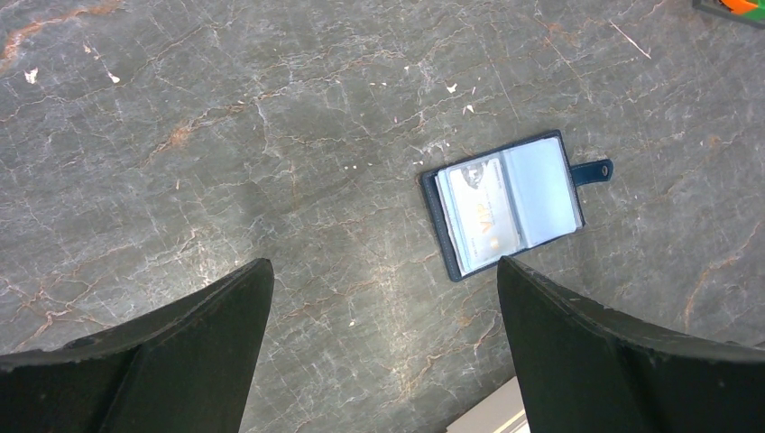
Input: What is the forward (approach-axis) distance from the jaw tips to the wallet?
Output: Approx. 16.4 centimetres.
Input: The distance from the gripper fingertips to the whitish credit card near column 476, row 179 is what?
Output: Approx. 22.5 centimetres.
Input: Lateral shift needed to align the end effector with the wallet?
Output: Right 10.7 centimetres.
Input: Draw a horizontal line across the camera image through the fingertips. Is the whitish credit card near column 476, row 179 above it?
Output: Yes.
